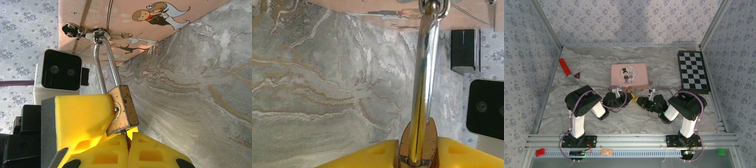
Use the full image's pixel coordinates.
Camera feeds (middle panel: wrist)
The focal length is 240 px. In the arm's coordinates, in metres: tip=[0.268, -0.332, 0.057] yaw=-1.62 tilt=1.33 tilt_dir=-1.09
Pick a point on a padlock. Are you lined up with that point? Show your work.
Padlock: pixel (420, 98)
Going straight down, the gripper lands at: (323, 144)
Offset right in the image: about -0.025 m, ignoring height (the point only appears right of the landing spot because of the viewpoint)
Offset up in the image: about 0.023 m
Image right, in the arm's axes = (cos(yaw), sin(yaw)) = (cos(-1.62), sin(-1.62)) = (-0.049, -0.999)
Image up, in the arm's axes = (-sin(yaw), cos(yaw)) = (0.999, -0.049)
Move = offset right * image right + offset up * image up = -0.025 * (-0.049, -0.999) + 0.023 * (0.999, -0.049) = (0.024, 0.024) m
Goal = tip + move = (0.268, -0.332) + (0.024, 0.024) = (0.292, -0.308) m
Distance to move = sqrt(0.024^2 + 0.024^2) = 0.034 m
Lined up (within 0.02 m)? 0.034 >= 0.02, so no
